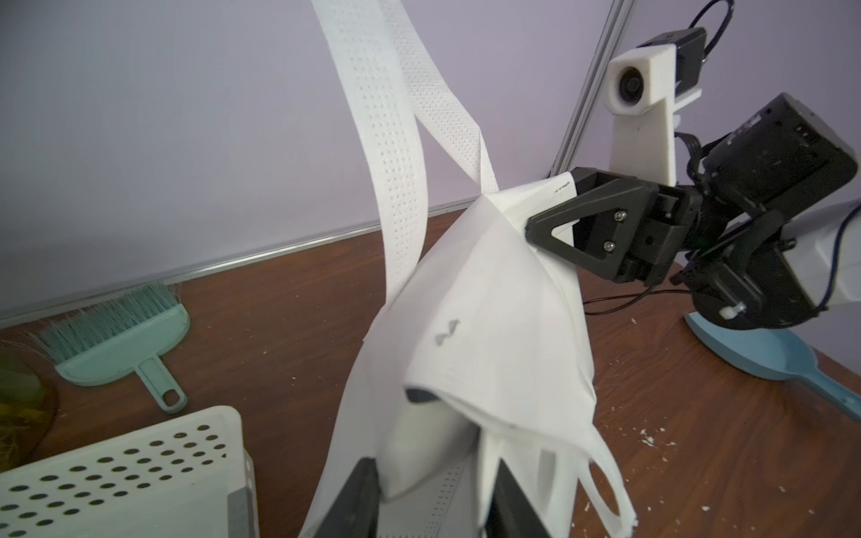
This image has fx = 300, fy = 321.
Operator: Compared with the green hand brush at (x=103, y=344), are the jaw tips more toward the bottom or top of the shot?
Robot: bottom
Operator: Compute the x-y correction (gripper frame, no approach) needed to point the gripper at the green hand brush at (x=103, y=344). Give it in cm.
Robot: left: 36.2 centimeters; down: 11.1 centimeters
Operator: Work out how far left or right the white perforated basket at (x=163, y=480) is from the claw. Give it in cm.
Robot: left: 22.1 centimeters
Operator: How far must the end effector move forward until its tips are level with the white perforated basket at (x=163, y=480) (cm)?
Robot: 9.3 centimeters
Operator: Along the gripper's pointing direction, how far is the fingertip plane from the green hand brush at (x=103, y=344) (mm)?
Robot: 210 millimeters
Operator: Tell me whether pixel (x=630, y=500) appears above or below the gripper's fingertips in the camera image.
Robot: below
